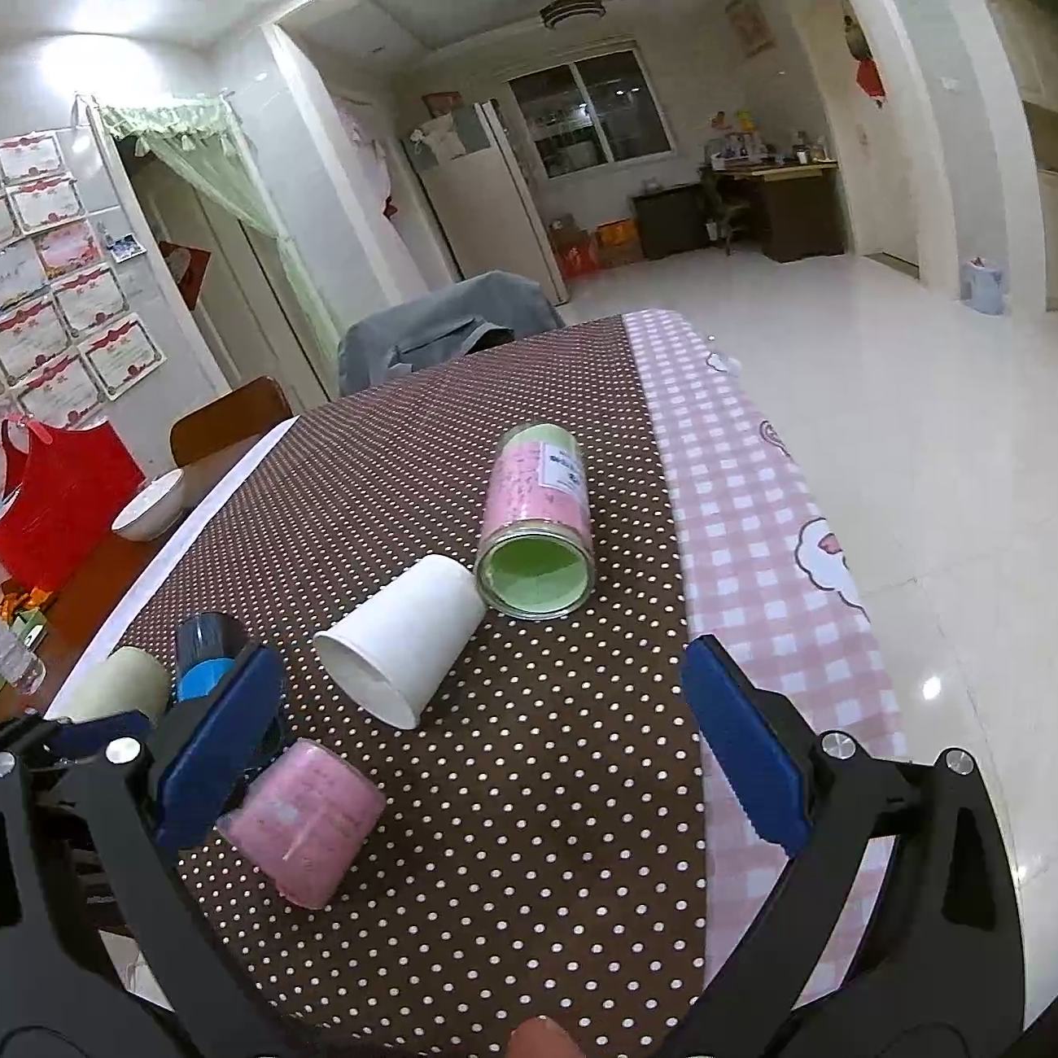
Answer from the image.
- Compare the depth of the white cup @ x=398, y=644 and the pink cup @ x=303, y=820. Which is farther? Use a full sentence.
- Looking at the white cup @ x=398, y=644 and the pink cup @ x=303, y=820, the one further back is the white cup.
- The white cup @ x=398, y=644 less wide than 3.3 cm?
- Nope.
